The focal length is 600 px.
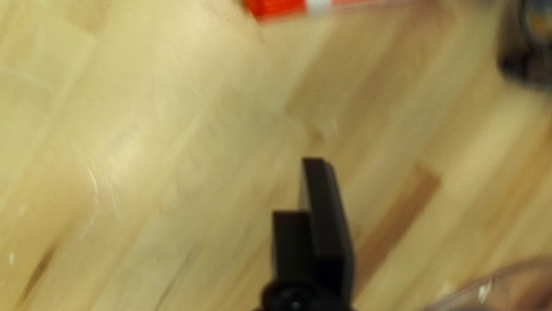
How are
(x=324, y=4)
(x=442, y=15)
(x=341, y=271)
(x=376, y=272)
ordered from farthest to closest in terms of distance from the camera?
(x=376, y=272) → (x=442, y=15) → (x=324, y=4) → (x=341, y=271)

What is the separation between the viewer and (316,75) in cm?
33.3

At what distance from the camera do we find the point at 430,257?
1.445 feet

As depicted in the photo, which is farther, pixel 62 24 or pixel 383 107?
pixel 383 107

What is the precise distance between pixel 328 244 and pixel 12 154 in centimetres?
21.5

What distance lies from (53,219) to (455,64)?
24.9 cm

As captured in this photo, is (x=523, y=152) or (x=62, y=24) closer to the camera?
(x=62, y=24)

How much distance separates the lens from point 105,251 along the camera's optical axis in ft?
1.055

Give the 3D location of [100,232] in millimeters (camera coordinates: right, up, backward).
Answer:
(-94, -41, -315)

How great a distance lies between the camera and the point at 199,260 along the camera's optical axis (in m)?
0.351

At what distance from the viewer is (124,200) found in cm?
31.3

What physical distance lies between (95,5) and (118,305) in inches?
6.67

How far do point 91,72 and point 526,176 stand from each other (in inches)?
12.67

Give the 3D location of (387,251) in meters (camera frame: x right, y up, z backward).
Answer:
(0.077, -0.067, -0.418)

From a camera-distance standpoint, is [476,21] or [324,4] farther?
[476,21]

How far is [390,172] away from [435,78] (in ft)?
0.209

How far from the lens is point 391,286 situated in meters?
0.437

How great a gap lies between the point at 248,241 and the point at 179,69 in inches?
4.63

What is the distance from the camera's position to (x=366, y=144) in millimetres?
369

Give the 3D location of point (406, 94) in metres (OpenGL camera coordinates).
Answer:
(0.078, 0.036, -0.366)

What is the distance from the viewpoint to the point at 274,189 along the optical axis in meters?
0.353

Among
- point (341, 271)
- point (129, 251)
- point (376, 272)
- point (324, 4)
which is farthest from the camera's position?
point (376, 272)

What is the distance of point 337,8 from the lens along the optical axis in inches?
12.44
